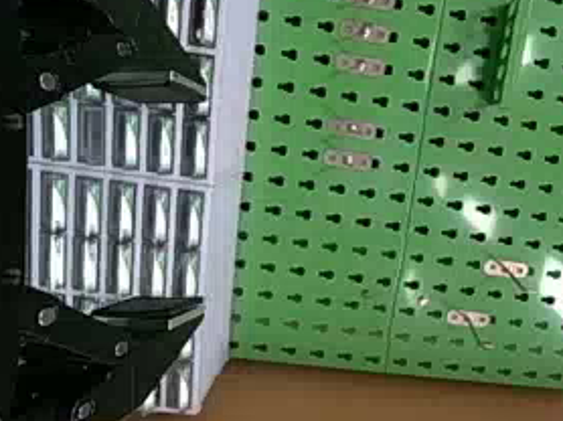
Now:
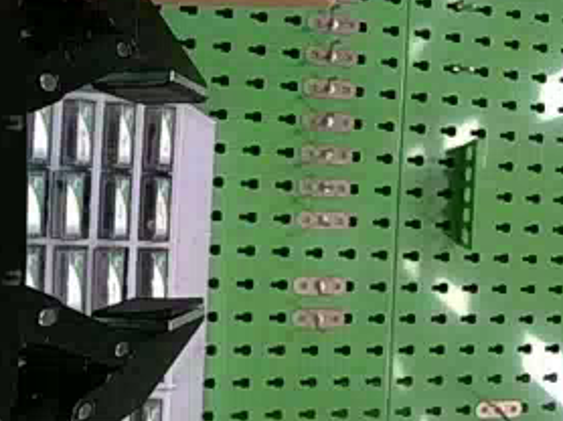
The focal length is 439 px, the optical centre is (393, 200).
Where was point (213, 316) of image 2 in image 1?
[251, 146]
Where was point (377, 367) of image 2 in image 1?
[397, 213]
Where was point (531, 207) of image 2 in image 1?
out of view
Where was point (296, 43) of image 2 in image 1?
out of view
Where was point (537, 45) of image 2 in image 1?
out of view
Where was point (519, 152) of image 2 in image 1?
out of view
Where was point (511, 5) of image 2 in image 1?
out of view
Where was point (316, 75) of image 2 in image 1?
out of view
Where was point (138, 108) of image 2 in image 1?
out of view
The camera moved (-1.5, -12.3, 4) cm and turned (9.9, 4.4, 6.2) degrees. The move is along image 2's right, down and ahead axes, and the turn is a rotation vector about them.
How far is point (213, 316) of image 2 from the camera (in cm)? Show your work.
Same point in image 1: (251, 146)
Lens distortion: small
Corrected for the turn = (251, 146) rotated by (-9.9, -4.4, -6.2) degrees = (212, 239)
Disparity in y = 239 − 316 = -77 px
Pixels from centre = 239 − 200 = 39 px
Depth = (focal length × move down − pixels from centre × move ahead) / disparity = (439 × (-12.3) − 39 × 4) / (-77) = (-5399.7 − 156) / (-77) = -5555.7 / (-77) = 72.2 cm
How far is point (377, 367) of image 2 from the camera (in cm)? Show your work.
Same point in image 1: (397, 213)
Lens distortion: small
Corrected for the turn = (397, 213) rotated by (-9.9, -4.4, -6.2) degrees = (369, 291)
Disparity in y = 291 − 367 = -76 px
Pixels from centre = 291 − 200 = 91 px
Depth = (focal length × move down − pixels from centre × move ahead) / disparity = (439 × (-12.3) − 91 × 4) / (-76) = (-5399.7 − 364) / (-76) = -5763.7 / (-76) = 75.8 cm
